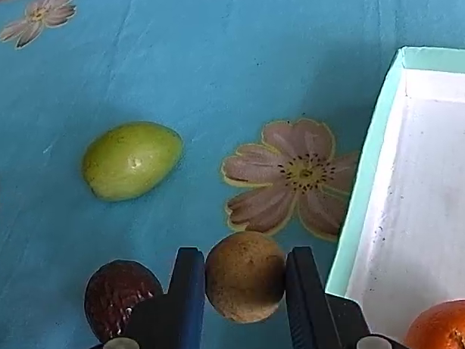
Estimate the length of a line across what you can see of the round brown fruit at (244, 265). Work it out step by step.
Physical size ≈ 2.6 cm
Opposite edges: (241, 323), (247, 231)
Size in pixels = √((247 - 241)² + (323 - 231)²) = 92 px
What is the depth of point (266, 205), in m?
0.212
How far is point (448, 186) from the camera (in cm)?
18.8
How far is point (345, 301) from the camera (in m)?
0.092
